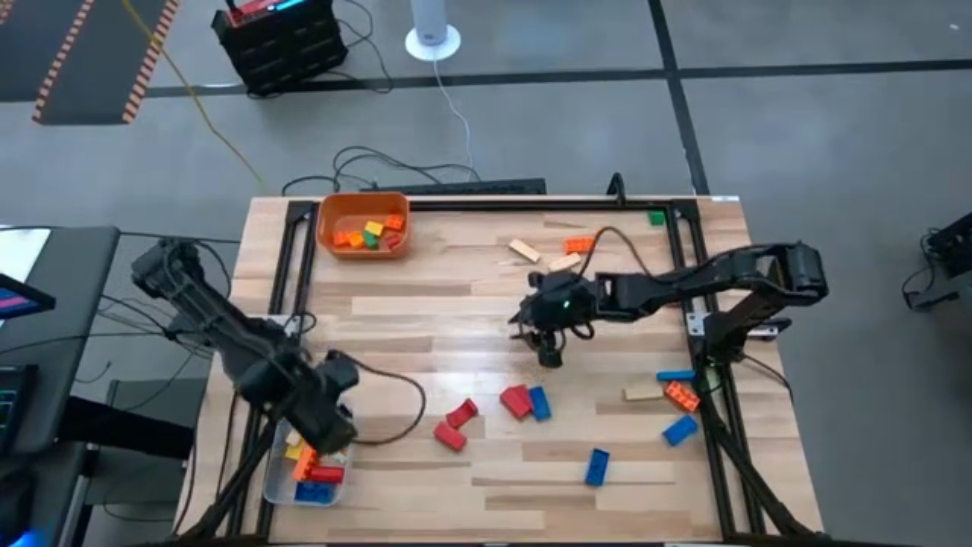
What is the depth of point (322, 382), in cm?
74.7
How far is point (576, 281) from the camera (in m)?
0.776
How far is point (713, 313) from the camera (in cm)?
90.4
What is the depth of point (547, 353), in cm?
86.2
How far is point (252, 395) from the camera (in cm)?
60.1
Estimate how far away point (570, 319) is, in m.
0.858
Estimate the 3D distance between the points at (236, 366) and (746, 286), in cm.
69.7
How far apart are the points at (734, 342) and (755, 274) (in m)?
0.257
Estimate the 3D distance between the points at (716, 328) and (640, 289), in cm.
22.4
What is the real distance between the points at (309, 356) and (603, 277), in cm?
51.4
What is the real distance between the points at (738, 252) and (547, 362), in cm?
35.5
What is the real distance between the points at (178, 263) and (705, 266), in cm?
74.2
